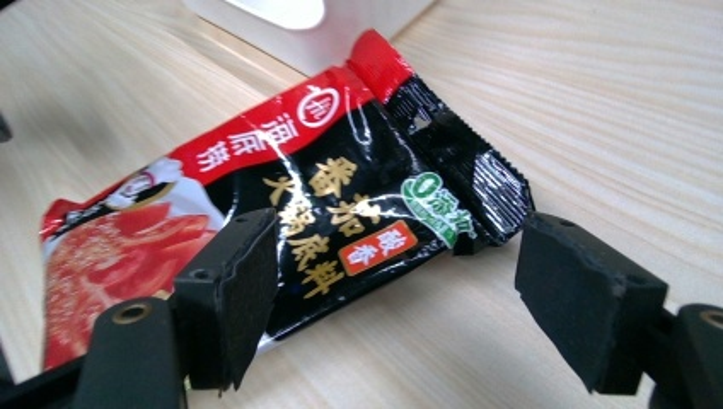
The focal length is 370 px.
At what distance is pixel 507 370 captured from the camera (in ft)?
0.49

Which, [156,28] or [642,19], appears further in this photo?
[156,28]

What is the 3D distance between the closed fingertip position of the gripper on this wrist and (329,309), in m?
0.06

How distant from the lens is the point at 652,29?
0.728 ft

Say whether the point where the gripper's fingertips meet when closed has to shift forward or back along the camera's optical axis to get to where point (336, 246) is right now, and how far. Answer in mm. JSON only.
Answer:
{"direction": "forward", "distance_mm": 55}

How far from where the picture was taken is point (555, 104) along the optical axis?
0.689 feet

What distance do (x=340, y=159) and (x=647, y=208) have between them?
147 millimetres

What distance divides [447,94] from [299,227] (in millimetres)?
127

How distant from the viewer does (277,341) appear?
0.495 ft

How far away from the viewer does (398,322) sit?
0.17 m

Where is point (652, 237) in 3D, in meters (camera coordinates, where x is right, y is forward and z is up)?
(0.129, 0.163, -0.015)

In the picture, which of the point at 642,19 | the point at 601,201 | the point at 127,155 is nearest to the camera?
the point at 601,201

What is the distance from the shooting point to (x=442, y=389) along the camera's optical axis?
0.15 m

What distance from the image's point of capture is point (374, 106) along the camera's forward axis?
20.3 cm

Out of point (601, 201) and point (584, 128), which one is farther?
point (584, 128)

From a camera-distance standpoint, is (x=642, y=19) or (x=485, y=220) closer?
(x=485, y=220)

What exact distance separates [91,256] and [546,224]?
19.3 centimetres

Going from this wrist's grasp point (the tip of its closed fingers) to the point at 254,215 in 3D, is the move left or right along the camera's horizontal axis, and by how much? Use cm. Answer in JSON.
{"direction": "left", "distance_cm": 3.6}

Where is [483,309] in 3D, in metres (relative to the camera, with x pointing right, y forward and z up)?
(0.054, 0.163, -0.046)

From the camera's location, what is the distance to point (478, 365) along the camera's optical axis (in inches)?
6.00

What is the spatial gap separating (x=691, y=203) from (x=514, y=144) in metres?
0.08

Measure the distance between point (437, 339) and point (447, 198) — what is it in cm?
6.2

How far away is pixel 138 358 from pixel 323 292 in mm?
104

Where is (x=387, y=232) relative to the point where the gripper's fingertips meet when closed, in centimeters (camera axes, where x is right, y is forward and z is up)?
(0.3, 5.2, -0.6)

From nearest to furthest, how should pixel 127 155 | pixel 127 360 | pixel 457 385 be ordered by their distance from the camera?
1. pixel 127 360
2. pixel 457 385
3. pixel 127 155

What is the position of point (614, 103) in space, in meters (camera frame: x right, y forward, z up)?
(0.139, 0.202, 0.056)

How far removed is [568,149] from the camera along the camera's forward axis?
19.4 centimetres
